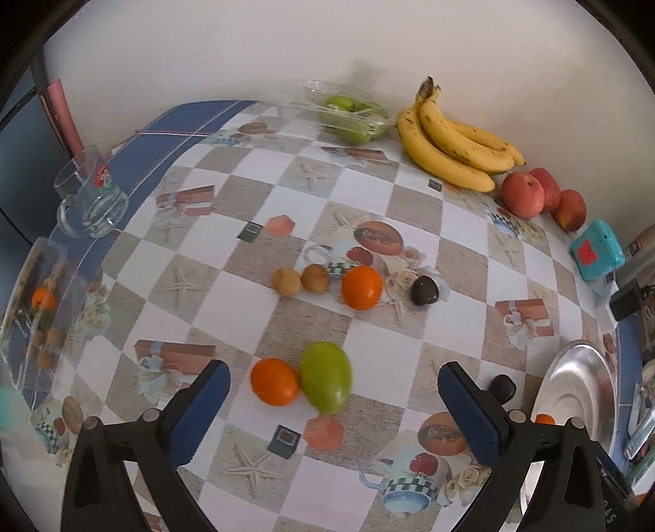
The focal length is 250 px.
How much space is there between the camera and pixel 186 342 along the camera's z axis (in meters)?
0.197

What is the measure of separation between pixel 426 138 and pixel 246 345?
35.1 centimetres

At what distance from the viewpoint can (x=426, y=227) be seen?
10.55 inches

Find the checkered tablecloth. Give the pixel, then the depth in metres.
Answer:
(422, 201), 0.285 metres

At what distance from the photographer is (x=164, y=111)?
17.66 inches

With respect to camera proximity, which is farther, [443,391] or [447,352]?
[447,352]

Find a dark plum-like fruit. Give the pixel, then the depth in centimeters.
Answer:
[425,289], 21.4 centimeters

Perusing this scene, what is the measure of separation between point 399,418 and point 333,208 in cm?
22.3

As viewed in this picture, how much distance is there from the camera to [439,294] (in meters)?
0.217

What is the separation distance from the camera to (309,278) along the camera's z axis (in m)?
0.212

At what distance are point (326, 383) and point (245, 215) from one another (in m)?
0.199

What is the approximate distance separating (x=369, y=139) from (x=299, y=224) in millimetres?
190

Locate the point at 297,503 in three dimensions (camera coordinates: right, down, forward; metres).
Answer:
(-0.028, 0.171, 0.144)

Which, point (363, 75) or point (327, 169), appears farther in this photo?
point (363, 75)

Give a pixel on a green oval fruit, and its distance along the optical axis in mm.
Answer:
(326, 377), 163 mm

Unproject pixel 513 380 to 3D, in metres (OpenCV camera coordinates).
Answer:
(0.188, 0.096, 0.197)

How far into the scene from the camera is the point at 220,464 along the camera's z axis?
154 mm

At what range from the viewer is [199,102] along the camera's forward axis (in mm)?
426

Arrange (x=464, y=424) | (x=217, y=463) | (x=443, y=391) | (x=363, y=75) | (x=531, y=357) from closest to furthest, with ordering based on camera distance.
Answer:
(x=464, y=424), (x=443, y=391), (x=217, y=463), (x=531, y=357), (x=363, y=75)

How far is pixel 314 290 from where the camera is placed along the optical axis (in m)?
0.215
